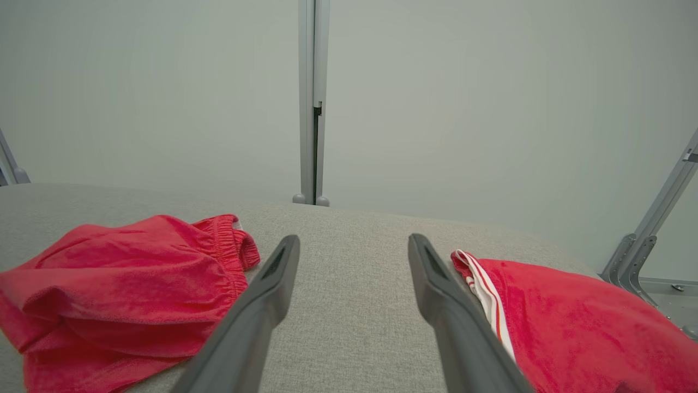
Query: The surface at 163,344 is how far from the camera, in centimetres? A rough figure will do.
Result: 19 centimetres
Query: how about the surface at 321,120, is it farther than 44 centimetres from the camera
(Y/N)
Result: Y
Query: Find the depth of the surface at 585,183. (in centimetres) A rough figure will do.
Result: 75 centimetres
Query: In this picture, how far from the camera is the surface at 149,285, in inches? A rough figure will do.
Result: 7 inches
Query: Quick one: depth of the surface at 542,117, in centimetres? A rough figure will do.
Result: 68 centimetres
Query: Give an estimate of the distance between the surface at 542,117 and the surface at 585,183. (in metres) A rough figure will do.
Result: 0.25 metres
